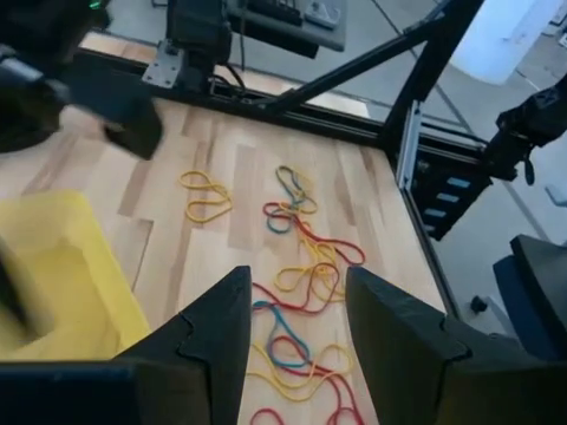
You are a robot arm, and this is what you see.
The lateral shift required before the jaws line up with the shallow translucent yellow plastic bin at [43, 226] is 23 cm to the left.
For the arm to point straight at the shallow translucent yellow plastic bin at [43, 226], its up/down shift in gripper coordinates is 8 cm down.
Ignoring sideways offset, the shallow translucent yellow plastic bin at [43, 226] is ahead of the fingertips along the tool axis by 25 cm.
